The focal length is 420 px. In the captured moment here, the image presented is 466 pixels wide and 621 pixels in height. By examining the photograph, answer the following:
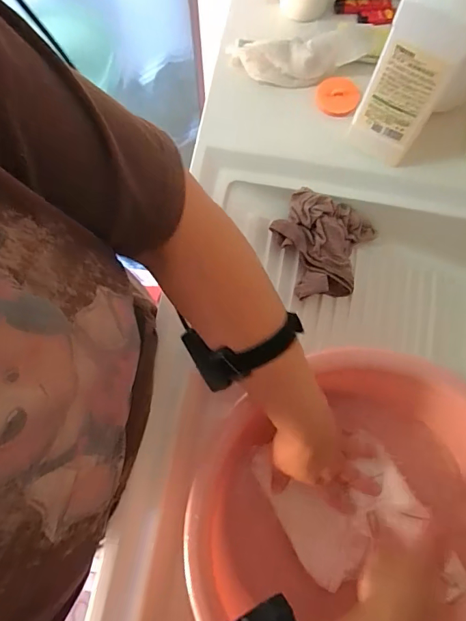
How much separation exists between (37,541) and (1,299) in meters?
0.13

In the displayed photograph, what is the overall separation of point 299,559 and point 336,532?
0.176 ft

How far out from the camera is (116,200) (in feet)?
0.89

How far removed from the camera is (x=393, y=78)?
43.4 centimetres

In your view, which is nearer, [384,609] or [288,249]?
[384,609]

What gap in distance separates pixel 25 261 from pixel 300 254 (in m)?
0.37

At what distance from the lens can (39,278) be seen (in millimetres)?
222

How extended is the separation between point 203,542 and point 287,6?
72.9 centimetres

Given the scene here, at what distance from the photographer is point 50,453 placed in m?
0.23

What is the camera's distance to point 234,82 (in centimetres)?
58.3

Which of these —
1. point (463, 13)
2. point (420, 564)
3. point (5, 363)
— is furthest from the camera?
point (420, 564)

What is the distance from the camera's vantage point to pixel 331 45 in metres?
0.55

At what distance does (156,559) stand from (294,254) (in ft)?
1.24

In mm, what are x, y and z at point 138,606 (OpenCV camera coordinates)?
(-92, 289, 410)

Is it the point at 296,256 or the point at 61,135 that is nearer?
the point at 61,135

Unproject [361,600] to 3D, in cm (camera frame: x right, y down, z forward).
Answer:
(11.4, 25.7, 37.2)

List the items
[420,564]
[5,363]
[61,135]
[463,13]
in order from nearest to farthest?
1. [5,363]
2. [61,135]
3. [463,13]
4. [420,564]

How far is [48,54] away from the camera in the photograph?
0.742ft

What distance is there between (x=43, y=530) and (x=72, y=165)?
0.20 metres

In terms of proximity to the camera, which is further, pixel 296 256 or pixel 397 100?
pixel 296 256

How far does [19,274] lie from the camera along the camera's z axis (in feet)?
0.69

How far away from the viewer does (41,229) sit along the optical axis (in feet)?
0.77

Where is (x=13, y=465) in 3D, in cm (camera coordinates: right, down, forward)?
(-11.2, 7.9, 21.3)
